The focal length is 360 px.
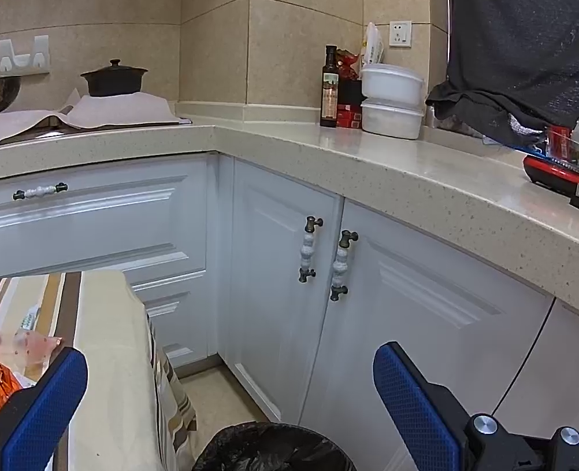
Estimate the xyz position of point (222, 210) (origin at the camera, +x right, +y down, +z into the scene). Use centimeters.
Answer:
(-16.7, -6.3, 87.6)

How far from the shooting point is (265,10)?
0.835 metres

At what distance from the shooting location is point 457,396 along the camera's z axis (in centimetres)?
41.6

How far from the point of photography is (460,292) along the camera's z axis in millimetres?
406

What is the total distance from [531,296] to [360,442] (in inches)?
17.02

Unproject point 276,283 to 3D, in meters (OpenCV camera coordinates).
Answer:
(-0.026, 0.100, 0.736)

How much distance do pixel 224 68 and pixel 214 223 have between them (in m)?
0.470

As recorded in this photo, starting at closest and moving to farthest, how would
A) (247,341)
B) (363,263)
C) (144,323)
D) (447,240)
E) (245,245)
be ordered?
(447,240), (144,323), (363,263), (245,245), (247,341)

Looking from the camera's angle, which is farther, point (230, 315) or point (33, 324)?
point (230, 315)

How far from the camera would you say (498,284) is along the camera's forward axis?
36.1 centimetres

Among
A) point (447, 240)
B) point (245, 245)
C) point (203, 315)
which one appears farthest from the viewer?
point (203, 315)

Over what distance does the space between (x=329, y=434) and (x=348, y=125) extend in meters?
0.814

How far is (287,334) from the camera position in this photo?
2.403 feet

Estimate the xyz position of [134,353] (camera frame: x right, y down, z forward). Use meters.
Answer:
(-0.185, 0.144, 0.383)

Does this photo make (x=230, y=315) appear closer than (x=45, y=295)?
No

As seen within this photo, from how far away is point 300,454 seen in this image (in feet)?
1.770

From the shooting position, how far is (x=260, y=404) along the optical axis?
0.870 m

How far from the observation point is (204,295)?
96.0 cm

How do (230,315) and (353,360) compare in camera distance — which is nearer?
(353,360)

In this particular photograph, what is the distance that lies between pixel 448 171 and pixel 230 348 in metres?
0.783

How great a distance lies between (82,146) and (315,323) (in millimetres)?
575

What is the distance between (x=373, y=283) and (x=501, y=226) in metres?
0.238

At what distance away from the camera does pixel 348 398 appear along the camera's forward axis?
1.974 feet
